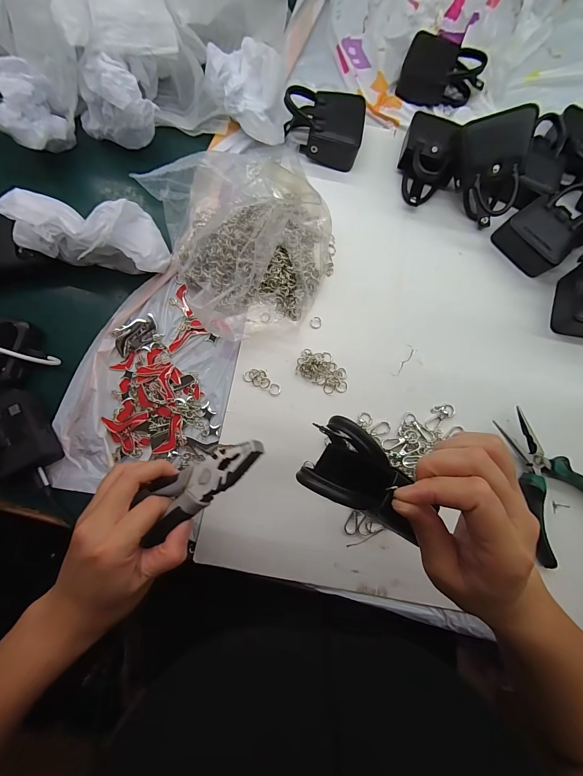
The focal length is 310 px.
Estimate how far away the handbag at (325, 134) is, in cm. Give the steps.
Endpoints: (333, 91), (333, 170)
Physical span ≈ 9.7 cm
Span in the image = 170 − 91 = 79 px
Depth = focal length × physical span ÷ span in the image = 310 × 9.7 ÷ 79 = 38.1 cm
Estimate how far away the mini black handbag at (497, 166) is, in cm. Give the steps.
Endpoints: (512, 108), (480, 228)
Physical span ≈ 14.1 cm
Span in the image = √((512 − 480)² + (228 − 108)²) = 124 px
Depth = focal length × physical span ÷ span in the image = 310 × 14.1 ÷ 124 = 35.2 cm
